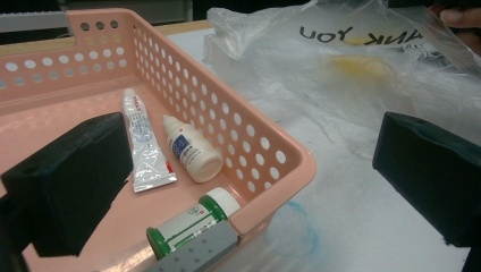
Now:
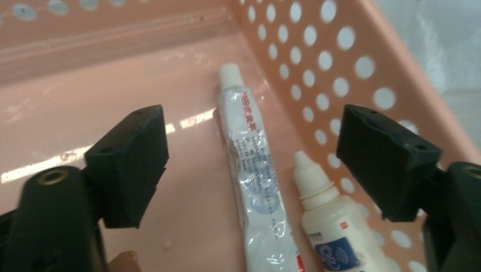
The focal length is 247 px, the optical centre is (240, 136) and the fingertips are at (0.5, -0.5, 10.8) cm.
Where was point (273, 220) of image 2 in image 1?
[148, 144]
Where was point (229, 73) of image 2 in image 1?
[127, 91]
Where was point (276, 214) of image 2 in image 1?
[150, 141]
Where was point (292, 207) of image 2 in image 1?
[162, 138]
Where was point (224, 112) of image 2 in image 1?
[123, 107]
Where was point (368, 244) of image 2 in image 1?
[194, 135]
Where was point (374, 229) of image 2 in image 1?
[199, 129]
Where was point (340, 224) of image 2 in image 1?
[179, 130]
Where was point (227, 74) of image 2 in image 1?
[126, 92]
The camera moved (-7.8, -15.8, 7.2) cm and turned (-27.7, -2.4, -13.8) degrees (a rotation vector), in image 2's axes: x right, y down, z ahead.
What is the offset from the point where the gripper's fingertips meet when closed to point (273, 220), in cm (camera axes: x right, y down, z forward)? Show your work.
Match in image 1: (148, 144)
Lens distortion: small
With the camera's turn undone = (148, 144) rotated by (27.7, 2.4, 13.8) degrees = (165, -7)
Disparity in y = -7 - 220 = -227 px
Pixels from centre = -7 - 136 = -143 px
Depth = (focal length × move down - pixels from centre × move ahead) / disparity = (247 × (-15.8) - (-143) × 7.2) / (-227) = (-3902.6 - (-1029.6)) / (-227) = -2873 / (-227) = 12.7 cm
Right of the camera = (x - centre x) × depth / focal length = (273 - 240) × 12.7 / 247 = 1.7 cm
Down from the camera = (y - centre y) × depth / focal length = (220 - 136) × 12.7 / 247 = 4.3 cm
From the fingertips = (right, down, depth) - fingertips = (1.7, 4.3, 12.7) - (0.5, -0.5, 10.8) = (1.2, 4.8, 1.9) cm
Between the fingers? no
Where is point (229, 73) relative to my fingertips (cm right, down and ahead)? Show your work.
Match in image 1: (127, 91)
Lens distortion: small
With the camera's turn undone = (127, 91) rotated by (27.7, 2.4, 13.8) degrees = (144, -89)
Disparity in y = -89 - 73 = -162 px
Pixels from centre = -89 - 136 = -225 px
Depth = (focal length × move down - pixels from centre × move ahead) / disparity = (247 × (-15.8) - (-225) × 7.2) / (-162) = (-3902.6 - (-1620)) / (-162) = -2282.6 / (-162) = 14.1 cm
Right of the camera = (x - centre x) × depth / focal length = (229 - 240) × 14.1 / 247 = -0.6 cm
Down from the camera = (y - centre y) × depth / focal length = (73 - 136) × 14.1 / 247 = -3.6 cm
From the fingertips = (right, down, depth) - fingertips = (-0.6, -3.6, 14.1) - (0.5, -0.5, 10.8) = (-1.1, -3.1, 3.3) cm
Between the fingers? no
